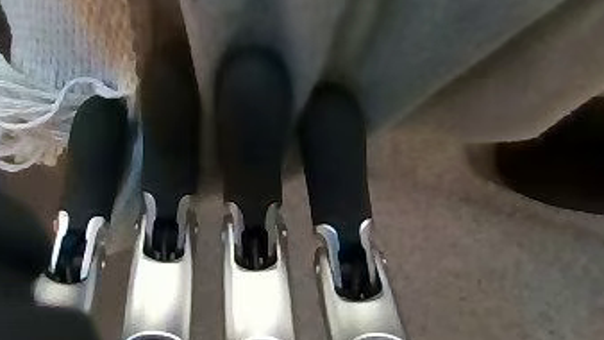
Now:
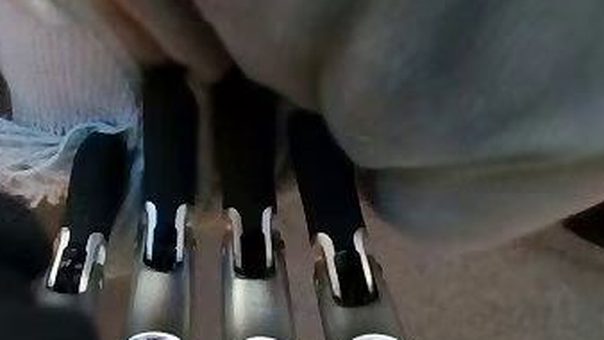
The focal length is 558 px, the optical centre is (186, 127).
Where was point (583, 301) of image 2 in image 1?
[534, 259]
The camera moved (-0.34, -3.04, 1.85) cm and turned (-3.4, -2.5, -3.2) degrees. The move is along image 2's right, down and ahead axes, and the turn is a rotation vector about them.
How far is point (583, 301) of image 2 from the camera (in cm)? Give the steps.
Same point in image 1: (534, 259)
Lens distortion: too large to triangulate
Estimated depth ≈ 36.5 cm
